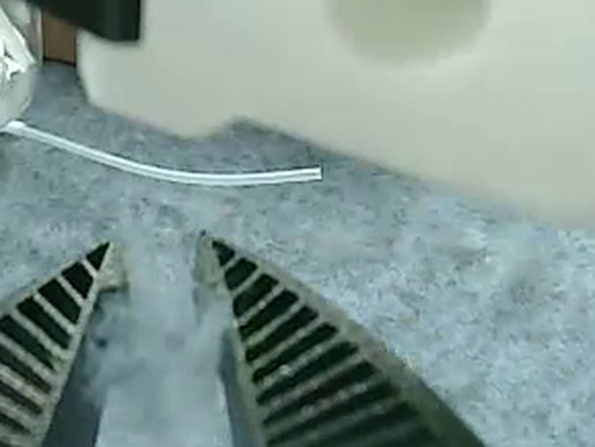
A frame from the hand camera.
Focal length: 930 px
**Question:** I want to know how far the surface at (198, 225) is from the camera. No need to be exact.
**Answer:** 27 cm

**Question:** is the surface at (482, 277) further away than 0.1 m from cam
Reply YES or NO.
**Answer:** YES

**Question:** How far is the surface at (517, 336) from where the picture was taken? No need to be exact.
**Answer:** 27 cm

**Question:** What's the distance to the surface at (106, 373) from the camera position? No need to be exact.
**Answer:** 11 cm

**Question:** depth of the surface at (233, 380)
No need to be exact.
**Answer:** 11 cm

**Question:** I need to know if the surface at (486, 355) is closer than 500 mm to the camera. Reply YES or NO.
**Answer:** YES

